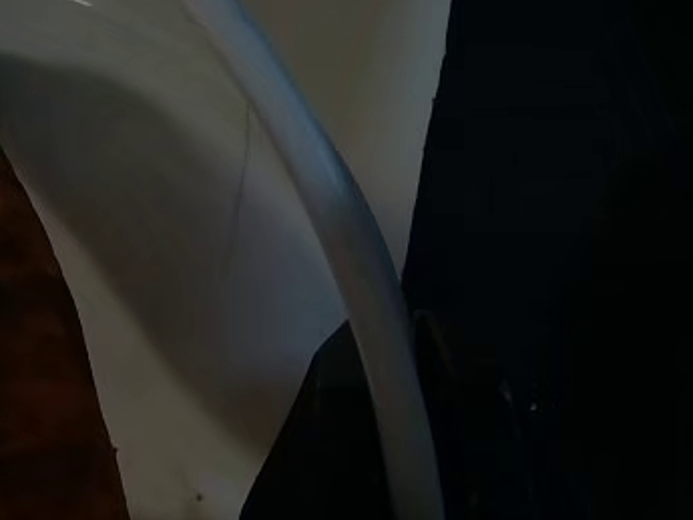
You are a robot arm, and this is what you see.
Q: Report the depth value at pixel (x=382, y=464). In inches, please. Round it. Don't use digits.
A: three inches
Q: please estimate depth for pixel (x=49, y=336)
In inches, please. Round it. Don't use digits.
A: five inches
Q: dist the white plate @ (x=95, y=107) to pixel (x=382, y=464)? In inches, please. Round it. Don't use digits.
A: three inches
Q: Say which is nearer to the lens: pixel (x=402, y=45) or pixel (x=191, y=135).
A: pixel (x=191, y=135)
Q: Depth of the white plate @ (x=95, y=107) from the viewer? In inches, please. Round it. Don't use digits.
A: five inches
